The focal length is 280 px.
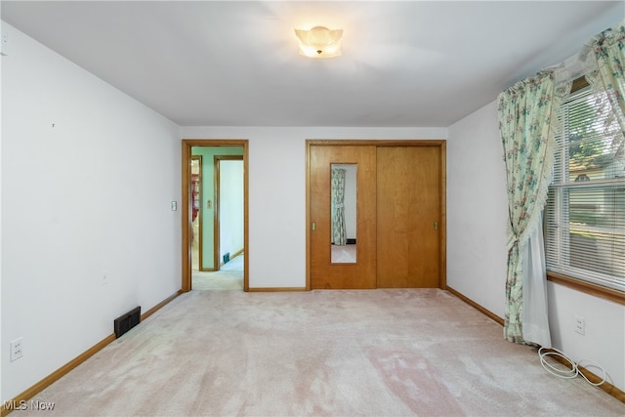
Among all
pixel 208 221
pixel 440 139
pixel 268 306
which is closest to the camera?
pixel 268 306

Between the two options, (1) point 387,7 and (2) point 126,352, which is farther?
(2) point 126,352

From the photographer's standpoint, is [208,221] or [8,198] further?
[208,221]

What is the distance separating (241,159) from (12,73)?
3422 millimetres

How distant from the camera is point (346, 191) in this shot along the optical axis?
394 cm

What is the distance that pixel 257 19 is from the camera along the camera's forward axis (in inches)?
61.3

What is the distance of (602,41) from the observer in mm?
1620

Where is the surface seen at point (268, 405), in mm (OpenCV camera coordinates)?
(-269, 1195, 1681)

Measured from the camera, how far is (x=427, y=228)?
13.1ft

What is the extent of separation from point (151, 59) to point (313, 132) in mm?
2212

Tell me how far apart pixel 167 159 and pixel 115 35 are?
192cm

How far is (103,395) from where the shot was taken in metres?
1.78

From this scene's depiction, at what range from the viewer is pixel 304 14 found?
4.98ft

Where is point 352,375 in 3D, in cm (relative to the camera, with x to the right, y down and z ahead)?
(28, 118, 197)

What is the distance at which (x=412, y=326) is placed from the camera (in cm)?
275

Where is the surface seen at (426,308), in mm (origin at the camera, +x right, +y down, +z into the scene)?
(1328, 1163, 3238)

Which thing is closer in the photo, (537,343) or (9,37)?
(9,37)

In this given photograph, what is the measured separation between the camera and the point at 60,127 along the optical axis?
198cm

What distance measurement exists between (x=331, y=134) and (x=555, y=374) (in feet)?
10.7

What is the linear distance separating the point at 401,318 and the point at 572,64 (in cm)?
253

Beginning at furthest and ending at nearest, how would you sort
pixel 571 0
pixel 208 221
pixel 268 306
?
pixel 208 221 > pixel 268 306 > pixel 571 0

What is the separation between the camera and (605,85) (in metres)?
1.61

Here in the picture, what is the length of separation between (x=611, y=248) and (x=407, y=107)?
2.06 m
